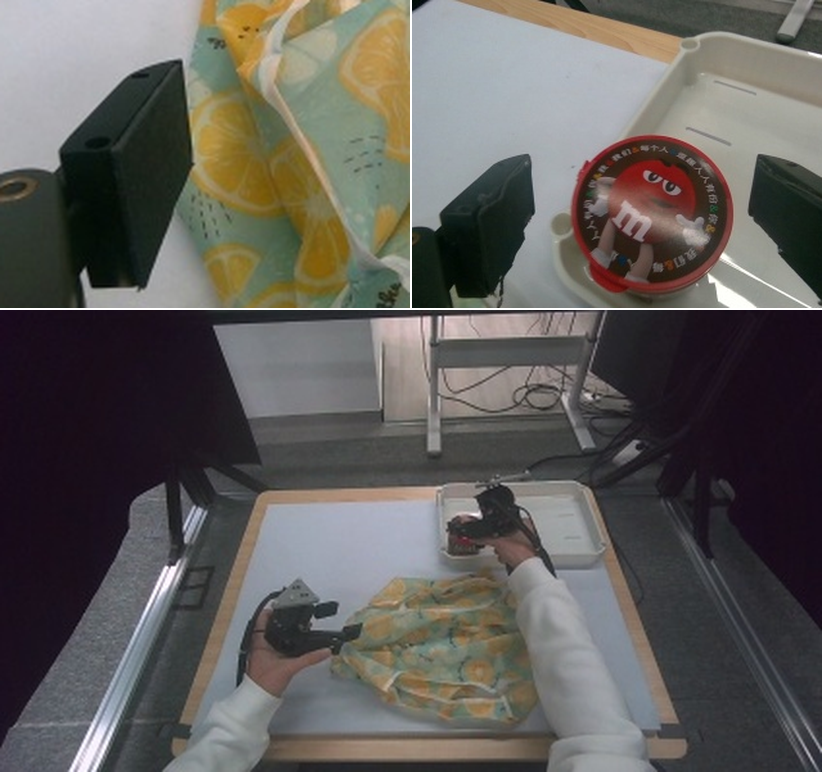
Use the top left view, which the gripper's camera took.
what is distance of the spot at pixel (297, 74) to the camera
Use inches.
5.5 inches
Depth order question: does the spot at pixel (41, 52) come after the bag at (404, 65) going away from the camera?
yes
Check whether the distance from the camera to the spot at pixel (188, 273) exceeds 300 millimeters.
no
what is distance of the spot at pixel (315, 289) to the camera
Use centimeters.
13.3 centimeters
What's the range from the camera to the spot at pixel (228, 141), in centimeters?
17.6 centimeters
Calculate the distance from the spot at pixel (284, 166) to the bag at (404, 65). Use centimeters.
5.2 centimeters
